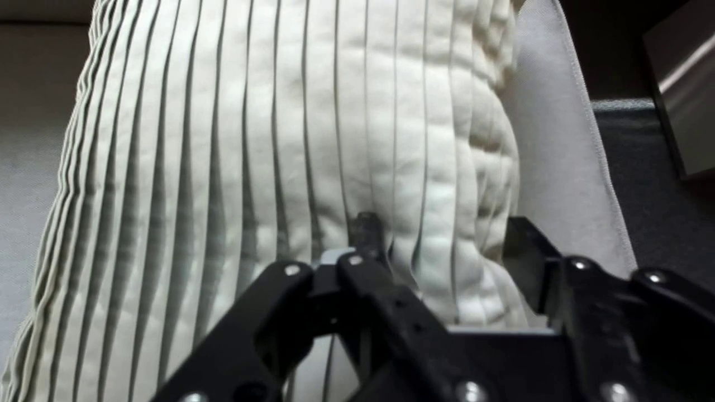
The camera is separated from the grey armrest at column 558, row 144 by 34.5 centimetres.
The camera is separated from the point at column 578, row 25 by 109.4 centimetres.
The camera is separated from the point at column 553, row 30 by 37.5 centimetres.
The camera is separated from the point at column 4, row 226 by 31.7 centimetres.
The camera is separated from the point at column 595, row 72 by 105.8 centimetres.
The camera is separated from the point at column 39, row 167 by 33.6 centimetres.
